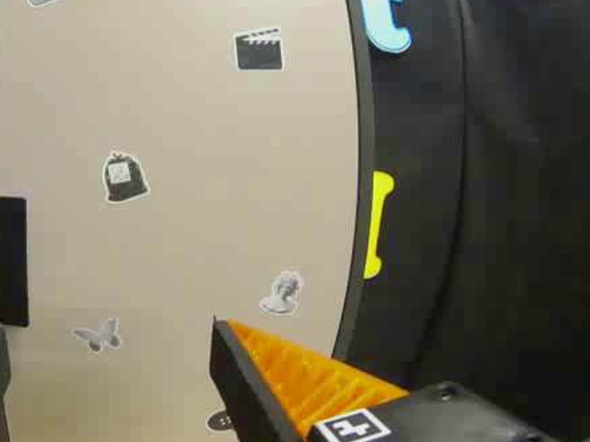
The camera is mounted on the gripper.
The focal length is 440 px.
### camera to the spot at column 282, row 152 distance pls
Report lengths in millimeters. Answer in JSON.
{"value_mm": 386}

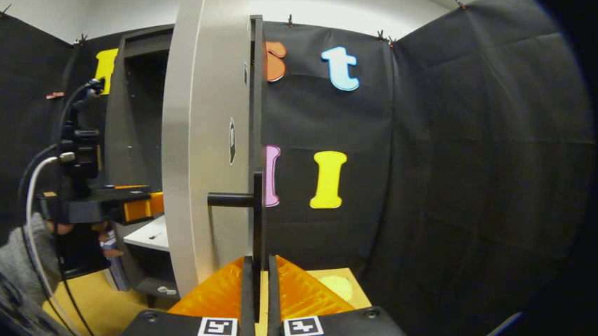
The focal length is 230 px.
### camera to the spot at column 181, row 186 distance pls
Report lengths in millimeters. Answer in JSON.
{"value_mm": 96}

